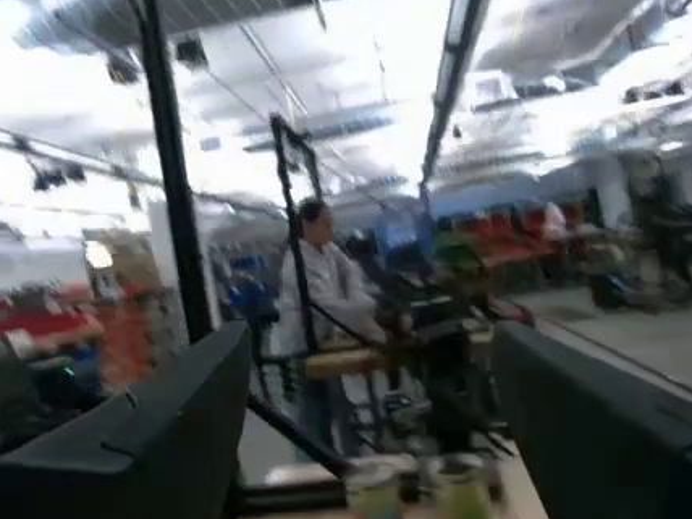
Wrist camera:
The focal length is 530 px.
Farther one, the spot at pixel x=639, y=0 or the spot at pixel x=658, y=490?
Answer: spot at pixel x=639, y=0
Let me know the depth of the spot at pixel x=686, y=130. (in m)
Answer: 5.76
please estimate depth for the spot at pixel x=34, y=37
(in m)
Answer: 3.02
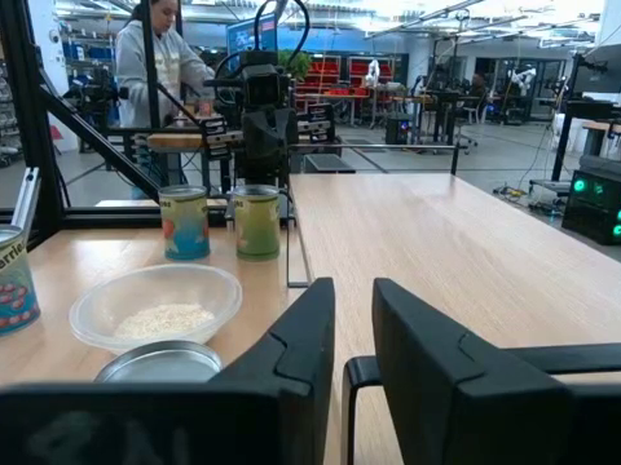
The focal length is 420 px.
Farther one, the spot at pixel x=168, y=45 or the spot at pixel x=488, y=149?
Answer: spot at pixel x=488, y=149
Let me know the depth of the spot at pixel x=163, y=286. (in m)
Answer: 0.48
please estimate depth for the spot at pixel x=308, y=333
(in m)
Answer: 0.07
